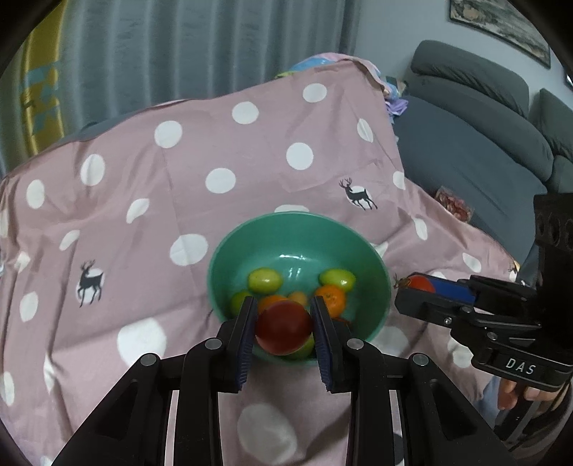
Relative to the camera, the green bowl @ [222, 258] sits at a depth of 0.255 meters.
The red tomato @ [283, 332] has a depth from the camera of 0.103 meters.
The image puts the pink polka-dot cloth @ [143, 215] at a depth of 0.380 meters.
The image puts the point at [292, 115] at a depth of 0.501 meters.
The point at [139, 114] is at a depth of 0.375 meters.
